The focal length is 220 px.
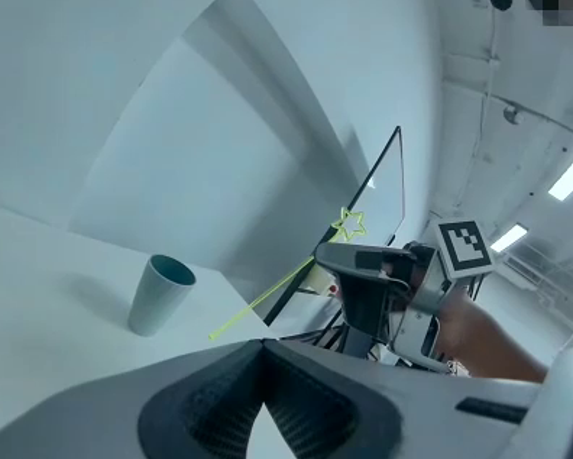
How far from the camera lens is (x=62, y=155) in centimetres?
28.1

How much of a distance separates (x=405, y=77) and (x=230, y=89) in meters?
1.18

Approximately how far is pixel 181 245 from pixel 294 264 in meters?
0.86

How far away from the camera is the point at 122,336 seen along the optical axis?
24.7 centimetres

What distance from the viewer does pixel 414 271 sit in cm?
21.2

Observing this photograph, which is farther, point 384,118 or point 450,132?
point 450,132

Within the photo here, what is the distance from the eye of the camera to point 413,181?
2213mm

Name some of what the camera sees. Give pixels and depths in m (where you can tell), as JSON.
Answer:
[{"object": "cup", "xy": [159, 293], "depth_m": 0.266}, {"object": "stick", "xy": [262, 297]}]

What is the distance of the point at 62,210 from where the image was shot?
318mm

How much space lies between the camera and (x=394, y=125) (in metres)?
1.29

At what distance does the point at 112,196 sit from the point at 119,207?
0.150 ft

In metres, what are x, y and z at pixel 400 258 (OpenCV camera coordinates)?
(0.119, 0.029, 0.217)

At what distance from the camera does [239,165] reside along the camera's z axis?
2.690ft

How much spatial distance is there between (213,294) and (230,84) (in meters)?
0.67

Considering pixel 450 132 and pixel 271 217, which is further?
pixel 450 132

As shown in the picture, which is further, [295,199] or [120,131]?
[295,199]

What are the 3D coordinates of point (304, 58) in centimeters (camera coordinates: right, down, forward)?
(7.2, -55.2, 61.1)

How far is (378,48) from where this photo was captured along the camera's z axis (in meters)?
0.85
